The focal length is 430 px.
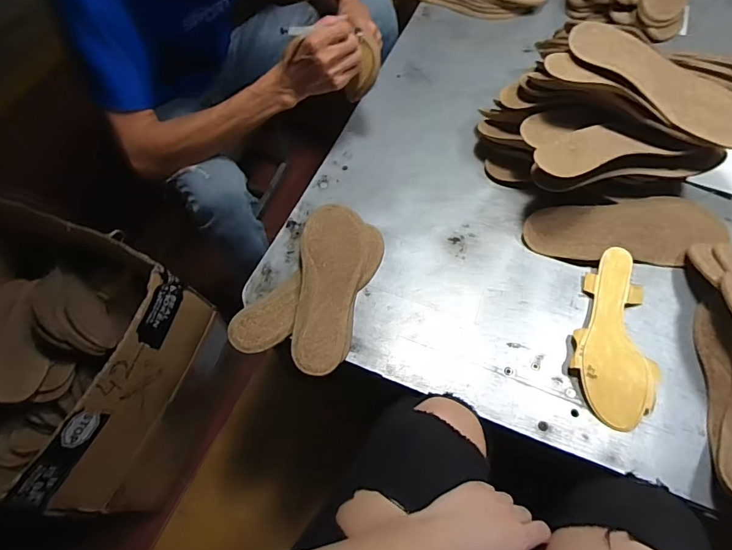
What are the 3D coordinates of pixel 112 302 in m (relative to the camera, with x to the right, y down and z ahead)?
(-0.493, 0.053, 0.842)

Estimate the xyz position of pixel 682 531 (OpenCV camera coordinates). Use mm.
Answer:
(279, 226, 385)

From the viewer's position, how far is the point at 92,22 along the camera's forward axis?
1.826ft

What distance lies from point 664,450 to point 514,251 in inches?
11.34

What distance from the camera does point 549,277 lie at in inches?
23.26

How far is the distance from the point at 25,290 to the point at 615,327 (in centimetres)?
98.1

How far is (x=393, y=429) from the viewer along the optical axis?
1.613 feet

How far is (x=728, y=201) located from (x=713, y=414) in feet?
1.078

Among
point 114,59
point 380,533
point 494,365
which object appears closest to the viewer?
point 380,533

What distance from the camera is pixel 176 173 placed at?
25.86 inches

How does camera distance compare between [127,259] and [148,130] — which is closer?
[148,130]

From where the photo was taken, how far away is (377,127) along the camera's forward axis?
749 mm

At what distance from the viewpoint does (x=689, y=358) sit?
0.531 metres

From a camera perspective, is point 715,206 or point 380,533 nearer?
point 380,533

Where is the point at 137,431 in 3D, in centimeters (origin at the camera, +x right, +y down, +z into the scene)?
(-36.1, 24.6, 68.4)

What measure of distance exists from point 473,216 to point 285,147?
2.625ft

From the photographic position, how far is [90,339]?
73.3 centimetres

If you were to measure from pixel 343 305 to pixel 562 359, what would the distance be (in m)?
0.280

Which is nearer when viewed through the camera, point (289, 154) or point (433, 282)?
point (433, 282)

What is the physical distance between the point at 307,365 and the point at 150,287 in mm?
302

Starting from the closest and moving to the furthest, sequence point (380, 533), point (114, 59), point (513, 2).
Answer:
point (380, 533) < point (114, 59) < point (513, 2)

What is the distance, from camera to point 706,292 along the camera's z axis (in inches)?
21.99

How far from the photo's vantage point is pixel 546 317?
56.7 cm
